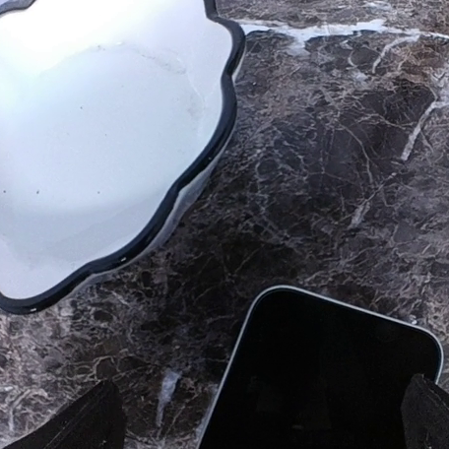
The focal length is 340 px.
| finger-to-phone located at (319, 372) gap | 2.2 centimeters. |
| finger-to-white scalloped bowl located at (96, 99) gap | 13.5 centimeters. |
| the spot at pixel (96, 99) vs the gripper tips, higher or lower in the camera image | Higher. |
